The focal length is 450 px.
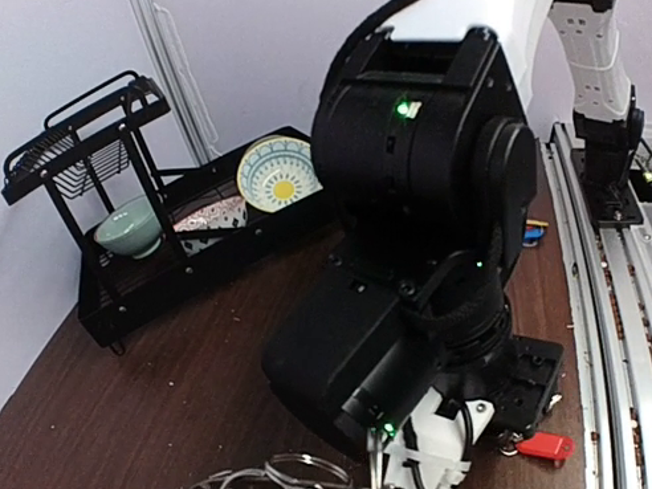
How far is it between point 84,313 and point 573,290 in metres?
0.566

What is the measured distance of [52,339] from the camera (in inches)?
23.32

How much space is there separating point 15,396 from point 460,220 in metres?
0.649

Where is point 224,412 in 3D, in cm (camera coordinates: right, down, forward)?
(-10.2, 16.2, 40.7)

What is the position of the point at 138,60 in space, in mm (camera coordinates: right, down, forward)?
(-379, -368, 793)

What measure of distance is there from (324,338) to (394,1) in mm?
148

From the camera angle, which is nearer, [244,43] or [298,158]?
[298,158]

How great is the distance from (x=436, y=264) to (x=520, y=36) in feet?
0.332

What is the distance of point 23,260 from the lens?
0.567 m

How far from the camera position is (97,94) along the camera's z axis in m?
0.694

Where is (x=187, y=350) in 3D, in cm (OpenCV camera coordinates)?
(-16.2, 12.0, 49.2)

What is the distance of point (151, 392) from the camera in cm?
45.2

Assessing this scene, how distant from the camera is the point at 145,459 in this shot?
1.255ft

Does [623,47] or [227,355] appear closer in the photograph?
[227,355]

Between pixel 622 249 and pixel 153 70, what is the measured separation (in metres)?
0.884

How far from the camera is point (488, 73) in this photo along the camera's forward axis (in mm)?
139

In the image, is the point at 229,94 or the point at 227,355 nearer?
the point at 227,355

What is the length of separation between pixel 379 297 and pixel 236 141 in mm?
842

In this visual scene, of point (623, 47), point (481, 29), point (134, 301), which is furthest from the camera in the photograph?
point (623, 47)

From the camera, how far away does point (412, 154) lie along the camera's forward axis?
5.78 inches

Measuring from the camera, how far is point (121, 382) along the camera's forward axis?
18.83 inches

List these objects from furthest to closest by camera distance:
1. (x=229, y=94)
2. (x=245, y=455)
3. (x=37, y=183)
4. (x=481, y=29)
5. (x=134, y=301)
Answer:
(x=229, y=94) → (x=134, y=301) → (x=37, y=183) → (x=245, y=455) → (x=481, y=29)

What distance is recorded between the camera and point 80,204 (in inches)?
26.66
